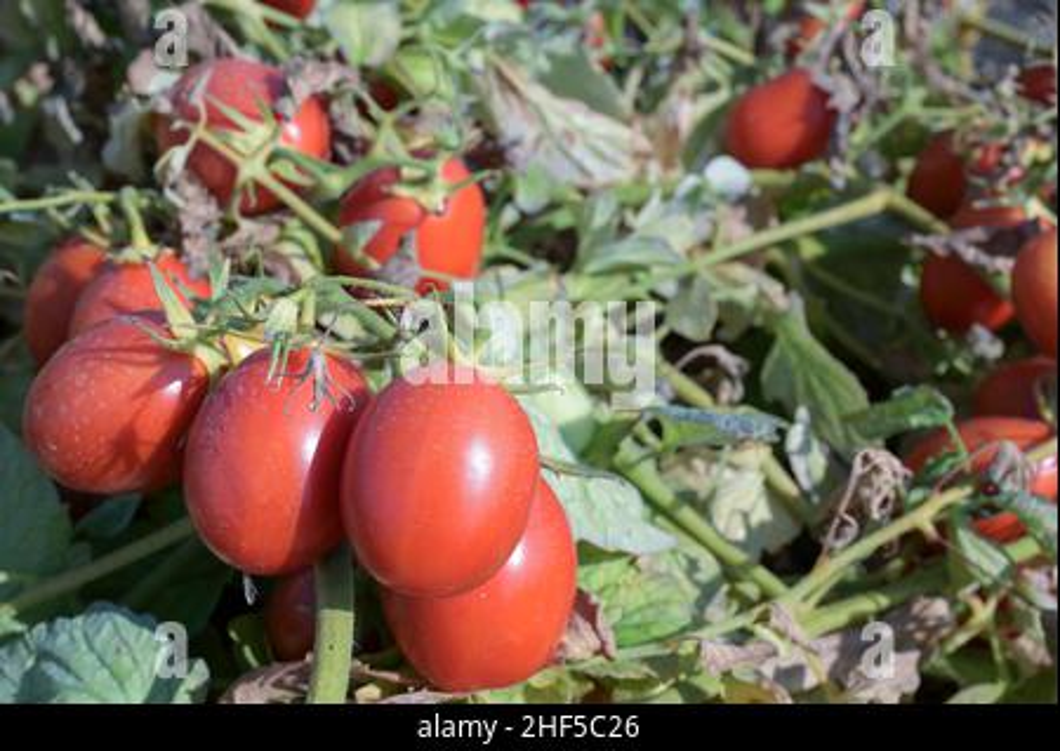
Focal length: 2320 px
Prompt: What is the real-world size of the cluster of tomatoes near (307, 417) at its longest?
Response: 17.6 centimetres

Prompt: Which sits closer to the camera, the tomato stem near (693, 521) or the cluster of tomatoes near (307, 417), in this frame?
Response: The cluster of tomatoes

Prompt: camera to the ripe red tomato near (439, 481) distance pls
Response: 61.3 centimetres

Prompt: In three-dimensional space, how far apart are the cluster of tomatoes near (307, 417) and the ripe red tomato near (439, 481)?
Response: 4.1 centimetres

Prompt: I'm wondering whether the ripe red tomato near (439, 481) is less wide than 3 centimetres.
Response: No

